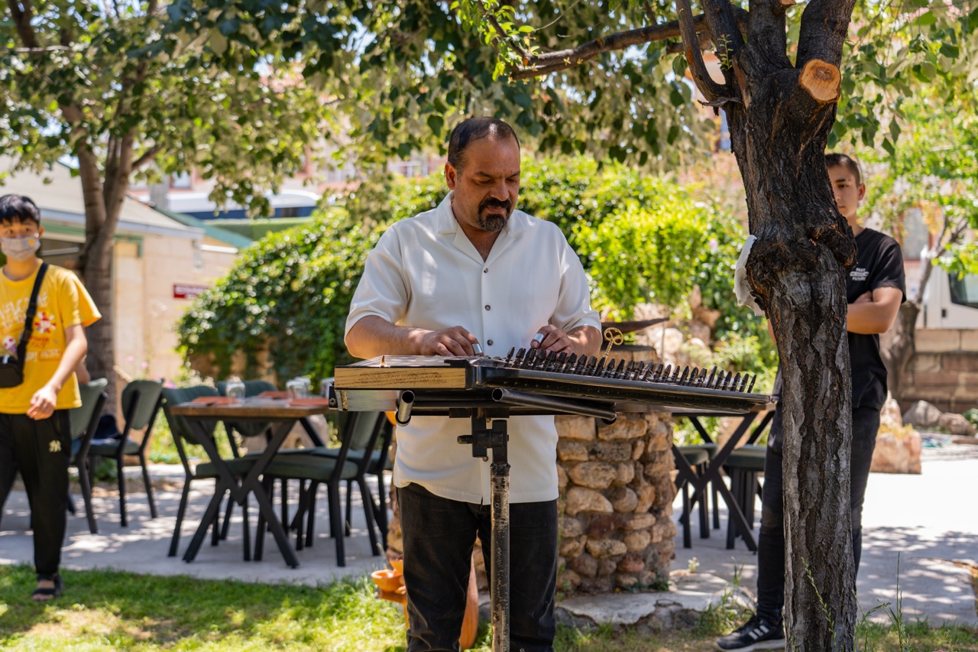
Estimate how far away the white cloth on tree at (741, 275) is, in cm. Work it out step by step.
Opposite edges: (749, 235), (758, 316)
Actual size: about 22.4 cm
Size in the image = sqrt((758 - 749)^2 + (316 - 235)^2) = 81 px
Focal length: about 960 px
Depth = focal length * actual size / size in the image = 960 * 22.4 / 81 = 265.5 cm
